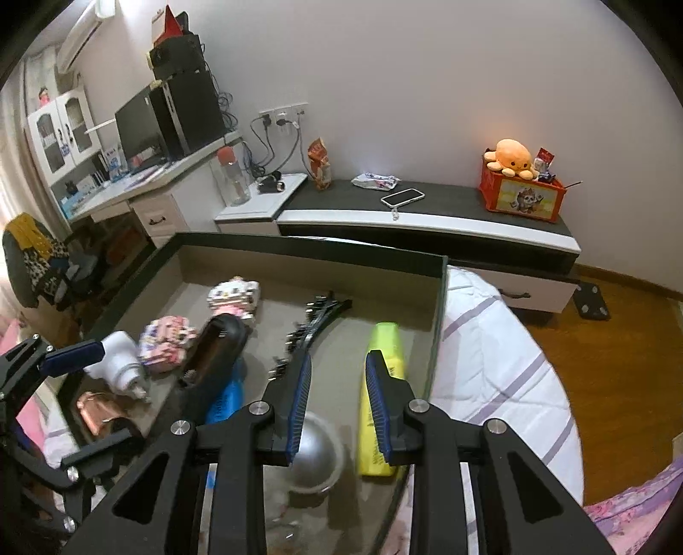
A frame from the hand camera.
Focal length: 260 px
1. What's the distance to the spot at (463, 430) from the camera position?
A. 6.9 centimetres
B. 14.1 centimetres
A
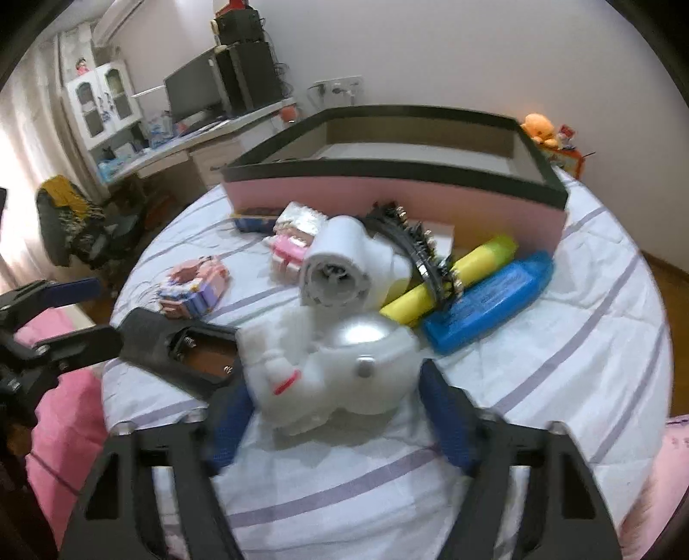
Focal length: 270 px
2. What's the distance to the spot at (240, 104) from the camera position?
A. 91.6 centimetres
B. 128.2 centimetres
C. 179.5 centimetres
A
